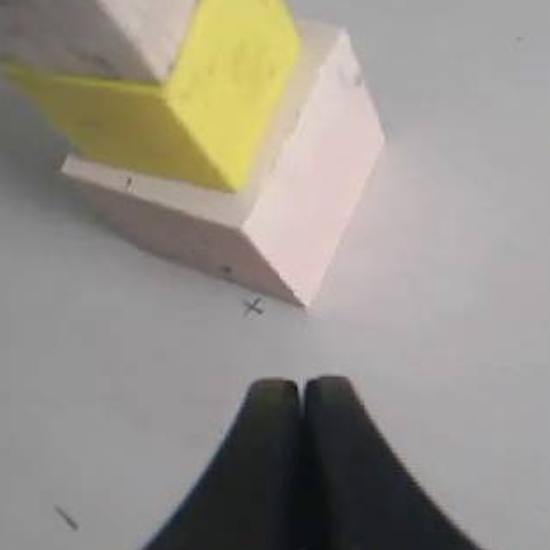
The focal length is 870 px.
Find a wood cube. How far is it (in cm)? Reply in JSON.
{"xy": [267, 236], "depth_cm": 29.9}
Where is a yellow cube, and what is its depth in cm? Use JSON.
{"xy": [193, 128], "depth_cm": 25.6}
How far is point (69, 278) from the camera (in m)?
0.393
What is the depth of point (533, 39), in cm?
38.1
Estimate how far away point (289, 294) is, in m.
0.338
